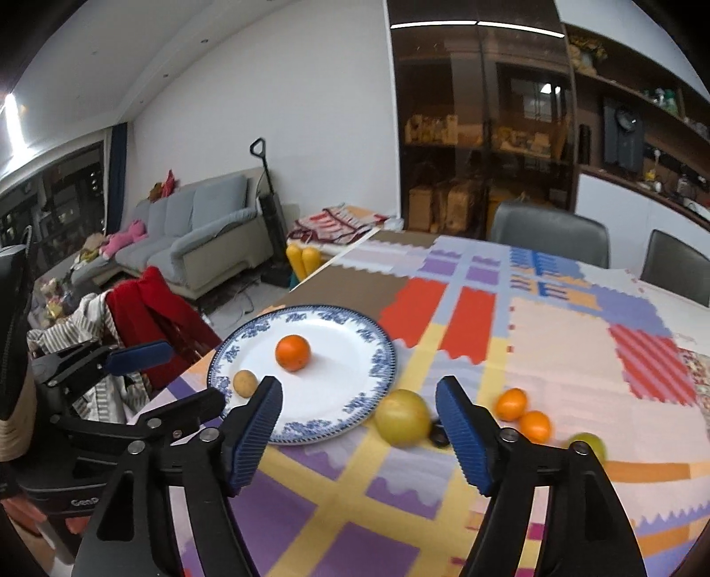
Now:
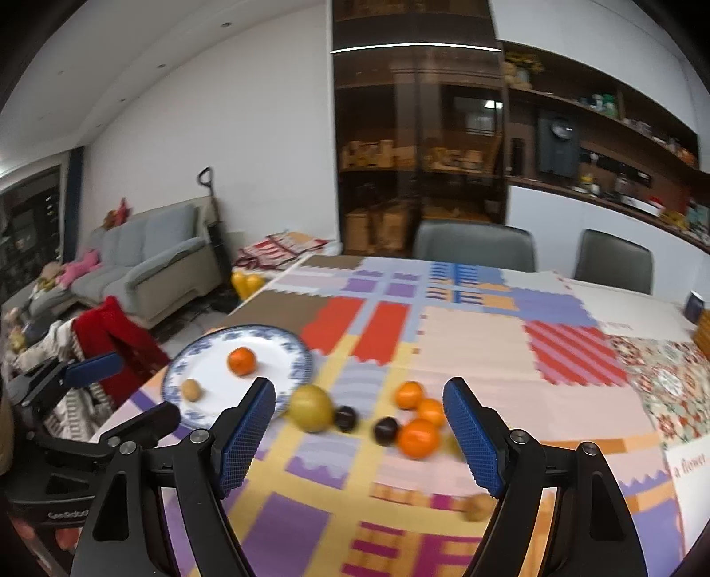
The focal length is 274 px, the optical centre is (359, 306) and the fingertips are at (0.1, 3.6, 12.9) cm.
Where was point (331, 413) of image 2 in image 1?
[425, 424]
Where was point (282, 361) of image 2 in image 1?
[359, 352]
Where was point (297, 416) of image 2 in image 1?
[382, 425]
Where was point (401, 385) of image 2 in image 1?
[502, 391]
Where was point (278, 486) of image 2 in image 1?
[355, 514]
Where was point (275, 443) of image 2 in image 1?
[353, 459]
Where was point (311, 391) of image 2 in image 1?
[400, 394]
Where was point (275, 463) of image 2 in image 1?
[353, 485]
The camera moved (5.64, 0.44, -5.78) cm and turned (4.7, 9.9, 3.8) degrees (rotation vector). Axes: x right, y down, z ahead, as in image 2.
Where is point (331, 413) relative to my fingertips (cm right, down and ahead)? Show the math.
Match in image 1: (425, 424)
Lens distortion: too large to triangulate
Depth by eye ≈ 26.1 cm
Right of the camera ≈ -2.8 cm
Down from the camera ≈ 10.8 cm
Offset = (right, down, depth) - fingertips = (-2.8, 10.8, 26.1) - (0.1, 3.6, 12.9) = (-2.9, 7.2, 13.2) cm
Would the fingertips close on that exact spot? no
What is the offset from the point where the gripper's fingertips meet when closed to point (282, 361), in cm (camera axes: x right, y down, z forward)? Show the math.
Match in image 1: (359, 352)
Lens distortion: too large to triangulate
Depth by eye ≈ 36.3 cm
Right of the camera ≈ -10.6 cm
Down from the camera ≈ 7.6 cm
Offset = (right, down, depth) - fingertips = (-10.6, 7.6, 36.3) - (0.1, 3.6, 12.9) = (-10.7, 4.0, 23.4) cm
Would the fingertips close on that exact spot? no
